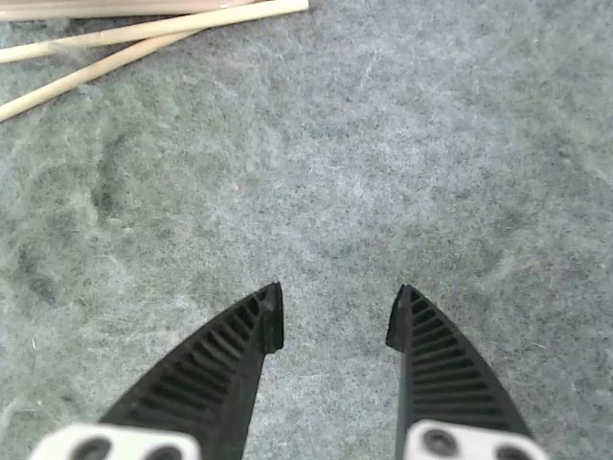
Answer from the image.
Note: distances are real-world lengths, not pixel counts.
line length the spot at (121, 160) to the spot at (295, 329) ... 10.4 cm.
the spot at (282, 190) to the spot at (374, 218) dist ... 4.0 cm.
the spot at (121, 160) camera depth ... 18.7 cm.
camera-nearest of the spot at (374, 218) and the spot at (134, 398) ... The spot at (134, 398).
